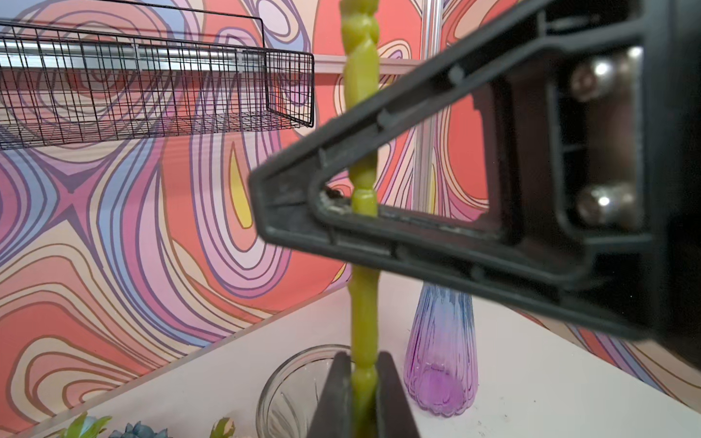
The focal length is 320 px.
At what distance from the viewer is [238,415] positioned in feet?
1.60

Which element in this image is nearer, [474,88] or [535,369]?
[474,88]

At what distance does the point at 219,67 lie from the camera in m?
0.48

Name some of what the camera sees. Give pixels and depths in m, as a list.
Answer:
- long green stem (363, 306): 0.082 m

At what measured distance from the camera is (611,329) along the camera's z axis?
0.216ft

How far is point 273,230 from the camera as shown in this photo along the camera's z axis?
7.3cm

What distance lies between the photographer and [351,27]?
67mm

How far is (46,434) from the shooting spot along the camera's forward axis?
1.592 feet

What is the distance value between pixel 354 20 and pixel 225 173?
1.799ft

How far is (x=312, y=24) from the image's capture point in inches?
22.89

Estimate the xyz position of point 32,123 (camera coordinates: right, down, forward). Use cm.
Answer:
(-40.0, -11.4, 41.3)

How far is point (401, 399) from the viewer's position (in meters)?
0.08

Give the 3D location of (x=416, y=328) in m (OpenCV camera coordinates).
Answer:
(0.094, 0.140, 0.464)

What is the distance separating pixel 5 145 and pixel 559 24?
0.58 meters

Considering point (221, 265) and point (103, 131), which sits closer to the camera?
point (103, 131)

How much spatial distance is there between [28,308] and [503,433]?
2.152ft

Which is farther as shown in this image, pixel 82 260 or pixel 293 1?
pixel 293 1

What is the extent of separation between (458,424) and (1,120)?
0.68 meters
